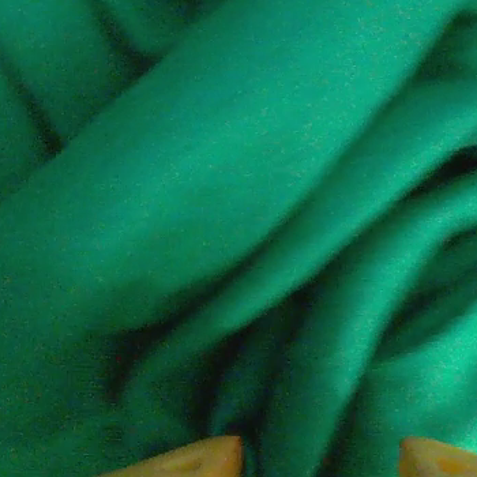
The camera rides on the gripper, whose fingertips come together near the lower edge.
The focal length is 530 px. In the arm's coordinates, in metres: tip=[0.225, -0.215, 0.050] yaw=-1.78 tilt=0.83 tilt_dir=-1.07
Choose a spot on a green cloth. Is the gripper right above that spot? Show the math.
Green cloth: pixel (301, 201)
Spot straight below the gripper: (319, 466)
Error right in the picture: about -0.009 m
Error up in the picture: about 0.045 m
Picture right, in the arm's axes = (cos(yaw), sin(yaw)) = (cos(-1.78), sin(-1.78)) = (-0.208, -0.978)
Picture up, in the arm's axes = (-sin(yaw), cos(yaw)) = (0.978, -0.208)
Move = error right * picture right + error up * picture up = -0.009 * (-0.208, -0.978) + 0.045 * (0.978, -0.208) = (0.046, -0.001) m
Target = tip + move = (0.225, -0.215) + (0.046, -0.001) = (0.271, -0.216) m
Length of the move = sqrt(0.046^2 + (-0.001)^2) = 0.046 m
Lined up (within 0.02 m)? 0.046 >= 0.02, so no
